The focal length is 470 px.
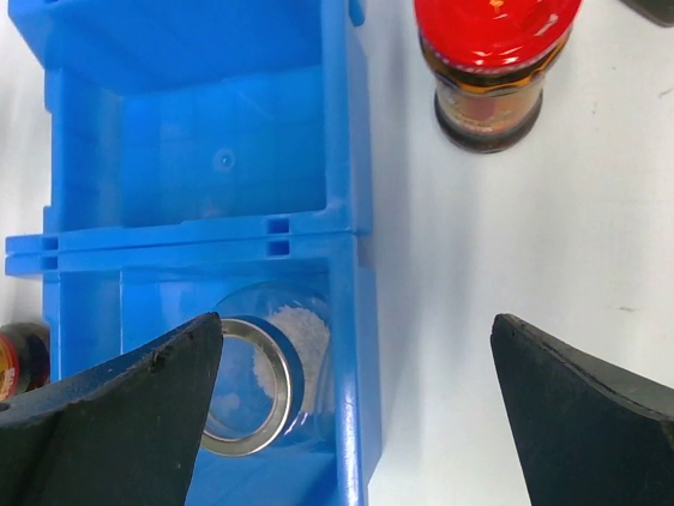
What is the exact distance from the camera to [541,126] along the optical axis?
0.980 ft

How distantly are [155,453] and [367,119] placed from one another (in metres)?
0.261

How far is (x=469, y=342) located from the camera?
0.988ft

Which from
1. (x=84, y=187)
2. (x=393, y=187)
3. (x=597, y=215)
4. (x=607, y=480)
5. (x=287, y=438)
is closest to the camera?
(x=607, y=480)

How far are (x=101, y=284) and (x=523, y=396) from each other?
33.3cm

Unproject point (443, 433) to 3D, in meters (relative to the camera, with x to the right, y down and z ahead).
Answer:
(0.070, 0.119, 0.302)

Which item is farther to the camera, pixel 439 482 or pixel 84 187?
pixel 84 187

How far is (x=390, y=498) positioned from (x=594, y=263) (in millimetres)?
204

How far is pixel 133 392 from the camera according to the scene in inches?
3.72

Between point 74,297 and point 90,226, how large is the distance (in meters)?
0.055

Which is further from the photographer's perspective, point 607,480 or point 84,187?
point 84,187

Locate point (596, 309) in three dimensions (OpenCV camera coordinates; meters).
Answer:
(0.161, 0.035, 0.281)

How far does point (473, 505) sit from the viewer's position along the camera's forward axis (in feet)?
0.961

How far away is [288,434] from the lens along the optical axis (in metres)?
0.251

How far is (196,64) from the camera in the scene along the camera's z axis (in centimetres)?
34.4

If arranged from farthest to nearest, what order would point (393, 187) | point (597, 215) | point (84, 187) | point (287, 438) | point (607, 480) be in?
point (84, 187) > point (393, 187) > point (597, 215) > point (287, 438) > point (607, 480)

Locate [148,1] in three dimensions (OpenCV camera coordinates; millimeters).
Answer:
(-107, -143, 276)

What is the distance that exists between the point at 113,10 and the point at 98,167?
127 millimetres

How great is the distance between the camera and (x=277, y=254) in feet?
0.741

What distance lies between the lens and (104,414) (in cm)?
8.4

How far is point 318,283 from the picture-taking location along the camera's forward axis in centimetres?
28.5

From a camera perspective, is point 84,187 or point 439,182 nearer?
point 439,182

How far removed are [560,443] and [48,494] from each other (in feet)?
0.309
